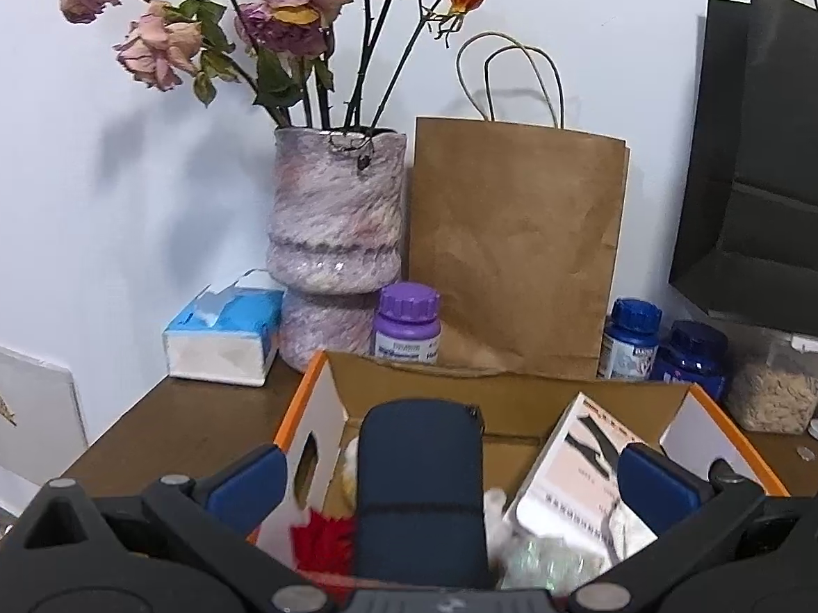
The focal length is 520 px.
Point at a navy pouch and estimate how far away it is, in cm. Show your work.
Position in the image: (419, 482)
Endpoints: (357, 489), (483, 495)
Span in pixels = √((483 - 357)² + (495 - 489)²) = 126 px
True span ≈ 6.9 cm
Depth = focal length · true span / span in pixels = 520 · 6.9 / 126 = 28.5 cm
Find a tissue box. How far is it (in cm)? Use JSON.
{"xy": [224, 336], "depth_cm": 44.7}
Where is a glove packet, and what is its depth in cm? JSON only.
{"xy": [586, 468], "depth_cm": 33.6}
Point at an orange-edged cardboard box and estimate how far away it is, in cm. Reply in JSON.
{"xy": [739, 447], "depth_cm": 34.2}
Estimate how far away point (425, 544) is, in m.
0.25
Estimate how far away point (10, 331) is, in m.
0.68
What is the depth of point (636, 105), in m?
0.49
